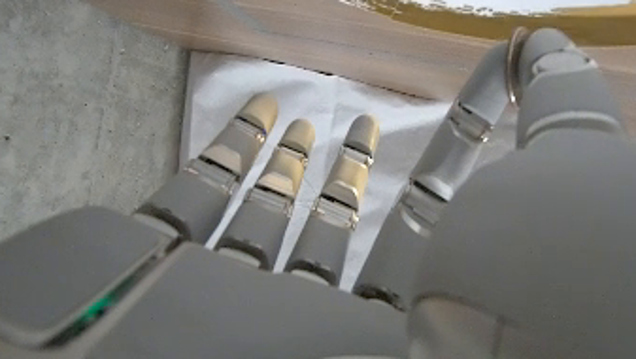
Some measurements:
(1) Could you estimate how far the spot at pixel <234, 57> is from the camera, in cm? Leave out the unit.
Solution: 65.4
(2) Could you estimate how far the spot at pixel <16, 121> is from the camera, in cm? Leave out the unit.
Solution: 47.2
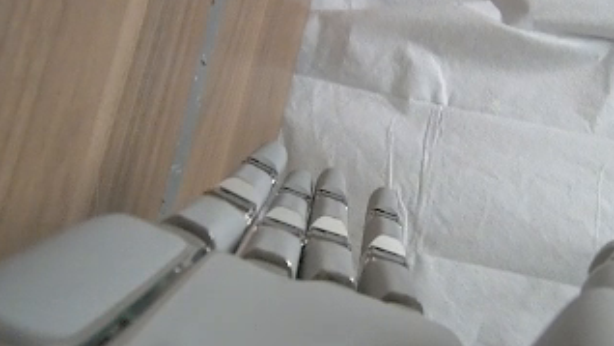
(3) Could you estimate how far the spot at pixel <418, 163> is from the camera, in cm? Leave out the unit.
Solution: 51.2
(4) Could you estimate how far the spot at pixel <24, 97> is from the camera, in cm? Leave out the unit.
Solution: 15.8
